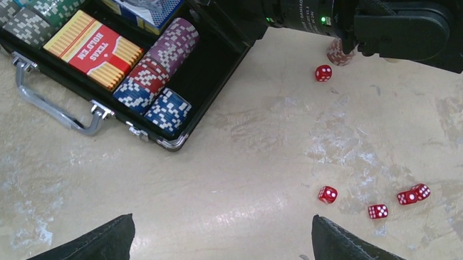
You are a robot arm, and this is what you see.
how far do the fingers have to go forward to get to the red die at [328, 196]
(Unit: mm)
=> 151 mm
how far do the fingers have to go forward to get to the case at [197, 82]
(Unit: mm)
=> 268 mm
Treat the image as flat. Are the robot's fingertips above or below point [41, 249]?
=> Above
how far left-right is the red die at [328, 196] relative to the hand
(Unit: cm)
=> Right: 12.0 cm
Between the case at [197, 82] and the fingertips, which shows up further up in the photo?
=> The case at [197, 82]
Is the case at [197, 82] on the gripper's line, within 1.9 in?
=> No
